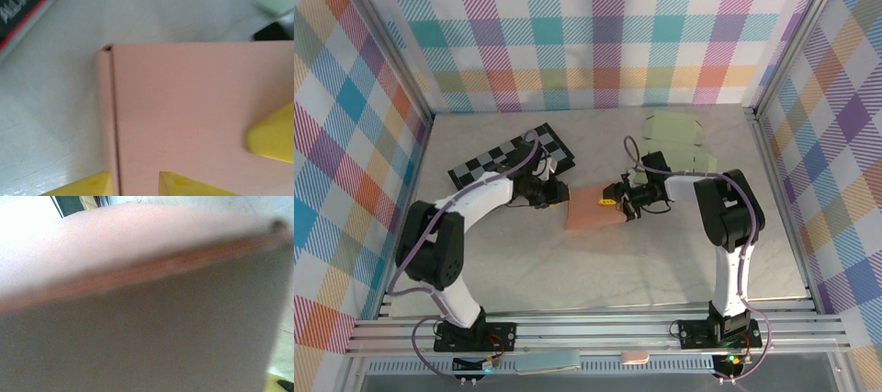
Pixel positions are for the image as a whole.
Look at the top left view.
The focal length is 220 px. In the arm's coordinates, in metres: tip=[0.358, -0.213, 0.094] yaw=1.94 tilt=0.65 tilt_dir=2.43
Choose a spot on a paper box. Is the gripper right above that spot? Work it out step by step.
Paper box: at (197, 117)
Going straight down, the gripper lands at: (77, 137)
Offset right in the picture ≈ 0.054 m
Offset up in the picture ≈ 0.019 m
Picture right, in the arm's axes = (cos(yaw), sin(yaw)) = (cos(1.94), sin(1.94)) = (-0.361, 0.933)
Picture up, in the arm's axes = (-sin(yaw), cos(yaw)) = (-0.933, -0.361)
Move = offset right · picture right + offset up · picture up = 0.054 · (-0.361, 0.933) + 0.019 · (-0.933, -0.361) = (-0.037, 0.044) m
Goal = tip + move = (0.358, -0.213) + (-0.037, 0.044) = (0.321, -0.169) m
Length of the move = √((-0.037)² + 0.044²) = 0.057 m
Lined up (within 0.02 m)? 0.057 ≥ 0.02, so no
